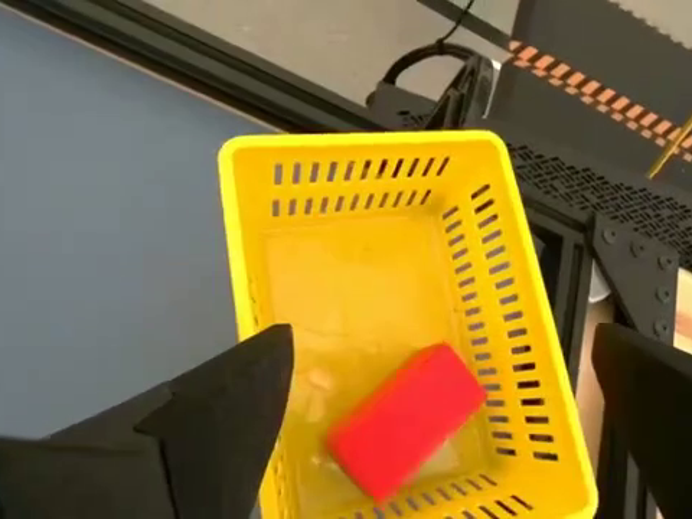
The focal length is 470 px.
Ignoring sideways offset, the red bar is ahead of the fingertips along the tool axis by five centimetres.
In the gripper's forward direction, the gap from the tips to the yellow tray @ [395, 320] measures ten centimetres.
Relative to the end effector, the yellow tray falls on the left.
Lining up the fingers on the red bar means moving them one centimetre to the left and seven centimetres down.
